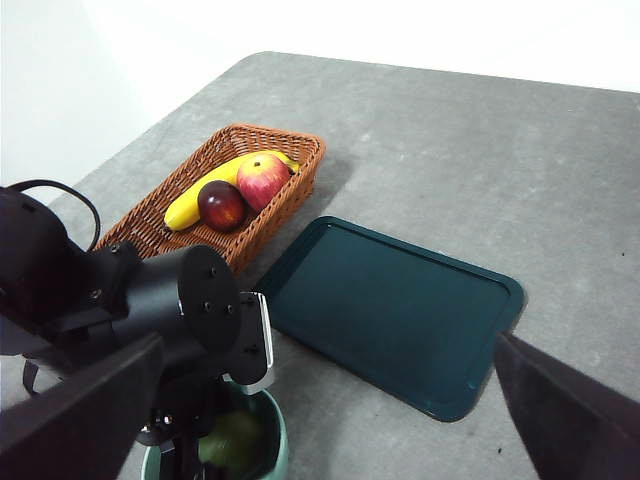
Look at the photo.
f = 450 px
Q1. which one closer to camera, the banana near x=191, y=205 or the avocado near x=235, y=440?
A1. The avocado

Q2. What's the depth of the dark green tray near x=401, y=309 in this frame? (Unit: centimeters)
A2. Approximately 47.4 cm

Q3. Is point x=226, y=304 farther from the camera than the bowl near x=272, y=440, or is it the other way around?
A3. The bowl near x=272, y=440

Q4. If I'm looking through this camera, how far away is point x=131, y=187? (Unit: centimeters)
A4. Approximately 75.3 cm

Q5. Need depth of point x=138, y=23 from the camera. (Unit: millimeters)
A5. Approximately 1163 mm

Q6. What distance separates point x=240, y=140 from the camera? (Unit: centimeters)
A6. Approximately 70.4 cm

